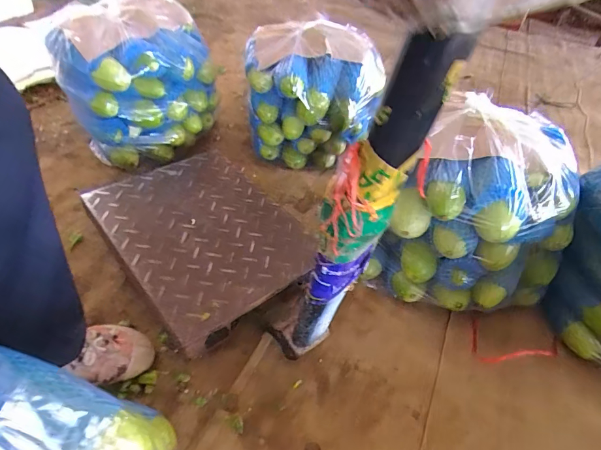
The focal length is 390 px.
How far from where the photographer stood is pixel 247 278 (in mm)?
613

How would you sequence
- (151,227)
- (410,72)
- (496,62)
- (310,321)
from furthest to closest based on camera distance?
(496,62), (151,227), (310,321), (410,72)

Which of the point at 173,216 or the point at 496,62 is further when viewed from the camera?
the point at 496,62

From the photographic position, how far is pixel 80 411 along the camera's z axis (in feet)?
1.029

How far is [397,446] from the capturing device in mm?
538

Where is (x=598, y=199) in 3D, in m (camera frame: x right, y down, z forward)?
(0.456, -0.039, 0.592)

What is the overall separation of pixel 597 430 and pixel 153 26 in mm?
1055

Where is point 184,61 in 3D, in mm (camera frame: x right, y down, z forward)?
(-239, -337, 796)

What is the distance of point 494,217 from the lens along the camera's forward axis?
53.3cm

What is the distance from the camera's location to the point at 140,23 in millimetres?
794

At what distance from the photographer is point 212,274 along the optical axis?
612mm

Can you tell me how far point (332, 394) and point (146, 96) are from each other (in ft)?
2.234

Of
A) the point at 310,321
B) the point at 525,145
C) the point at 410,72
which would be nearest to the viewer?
the point at 410,72

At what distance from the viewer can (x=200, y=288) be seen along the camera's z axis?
0.591 meters

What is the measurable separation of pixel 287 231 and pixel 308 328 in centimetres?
23.8

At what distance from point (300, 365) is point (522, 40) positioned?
1961 millimetres

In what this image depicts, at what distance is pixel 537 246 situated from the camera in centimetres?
60.2

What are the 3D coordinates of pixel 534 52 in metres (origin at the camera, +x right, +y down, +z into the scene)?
(1.130, -0.834, 1.866)

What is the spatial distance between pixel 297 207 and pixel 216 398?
17.77 inches

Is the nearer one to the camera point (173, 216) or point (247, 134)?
point (173, 216)

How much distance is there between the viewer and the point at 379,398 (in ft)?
1.915

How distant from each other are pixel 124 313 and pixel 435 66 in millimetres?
607

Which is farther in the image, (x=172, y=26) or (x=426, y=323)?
(x=172, y=26)
